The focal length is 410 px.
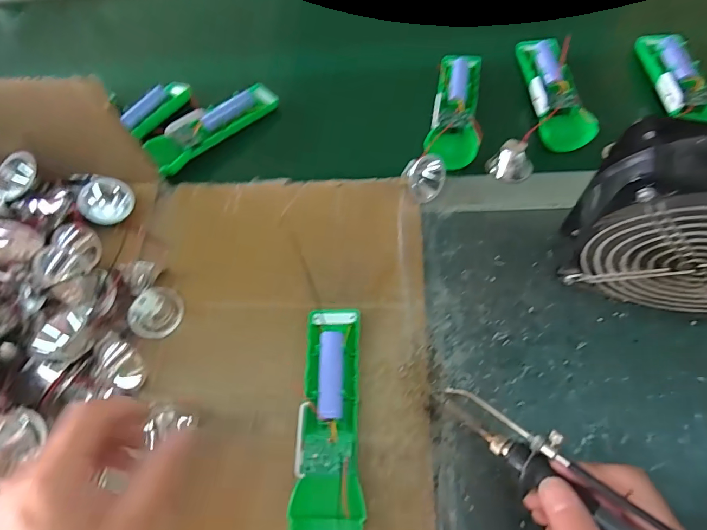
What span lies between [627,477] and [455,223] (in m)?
0.232

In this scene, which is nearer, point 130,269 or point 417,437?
point 417,437

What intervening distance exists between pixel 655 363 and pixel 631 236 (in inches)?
4.79

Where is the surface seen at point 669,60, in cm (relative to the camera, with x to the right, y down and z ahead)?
(29.7, -19.2, 39.0)

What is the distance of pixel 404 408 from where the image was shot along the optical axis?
0.322 m

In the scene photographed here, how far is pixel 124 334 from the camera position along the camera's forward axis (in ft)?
1.198

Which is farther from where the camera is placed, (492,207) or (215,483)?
(492,207)

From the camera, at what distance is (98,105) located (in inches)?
13.71

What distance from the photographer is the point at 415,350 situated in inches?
13.45

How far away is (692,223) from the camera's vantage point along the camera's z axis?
240 millimetres

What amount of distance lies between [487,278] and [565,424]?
12.7 centimetres

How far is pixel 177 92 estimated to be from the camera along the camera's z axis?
482mm

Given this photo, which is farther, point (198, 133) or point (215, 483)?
point (198, 133)

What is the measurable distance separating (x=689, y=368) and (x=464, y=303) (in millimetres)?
171

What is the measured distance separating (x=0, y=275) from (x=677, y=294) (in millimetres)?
505

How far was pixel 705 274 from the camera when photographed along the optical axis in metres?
0.274

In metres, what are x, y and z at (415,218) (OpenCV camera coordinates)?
(0.058, -0.044, 0.391)

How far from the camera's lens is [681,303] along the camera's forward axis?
31.4cm

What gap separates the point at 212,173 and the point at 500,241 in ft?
1.078

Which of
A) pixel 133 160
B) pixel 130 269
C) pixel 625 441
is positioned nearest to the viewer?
pixel 625 441

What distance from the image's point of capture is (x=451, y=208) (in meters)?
0.398

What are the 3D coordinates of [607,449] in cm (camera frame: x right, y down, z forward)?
(18.4, 13.4, 30.1)

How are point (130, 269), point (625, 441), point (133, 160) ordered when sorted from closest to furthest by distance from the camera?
point (625, 441) → point (130, 269) → point (133, 160)
